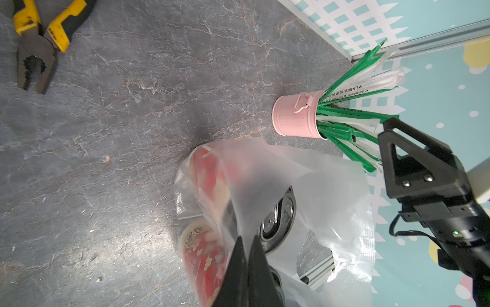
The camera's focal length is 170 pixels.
the pink straw pot seen at <295, 108> approach-axis distance ahead of gripper:
289 millimetres
fingertip-to-pink straw pot seen at <295, 108> lateral offset:
right: 101 millimetres
